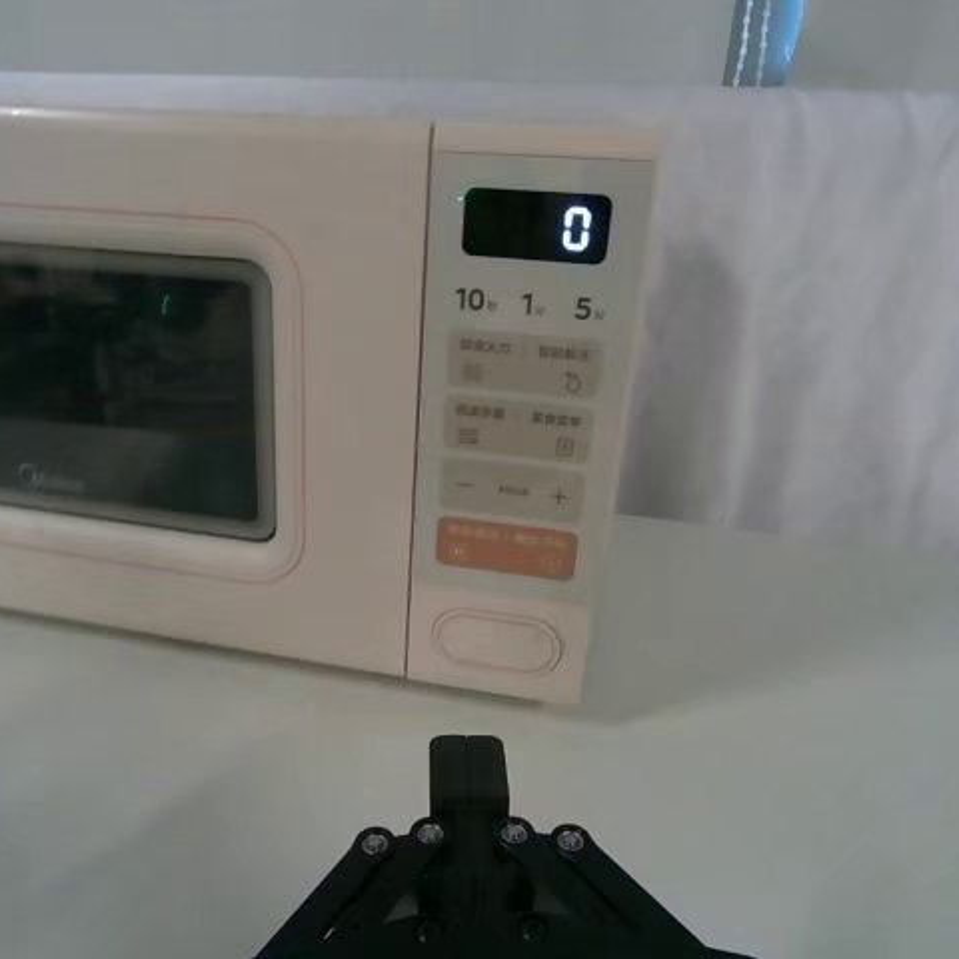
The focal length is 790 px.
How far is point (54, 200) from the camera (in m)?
0.313
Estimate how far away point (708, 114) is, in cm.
56.8
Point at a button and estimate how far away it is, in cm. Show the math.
Location: (492, 642)
Edges: (432, 634), (563, 650)
Apparent span = √((563 − 432)² + (650 − 634)²) = 132 px
Real span ≈ 5.9 cm
Depth = focal length × real span / apparent span = 790 × 5.9 / 132 = 35.3 cm
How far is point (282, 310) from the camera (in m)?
0.317
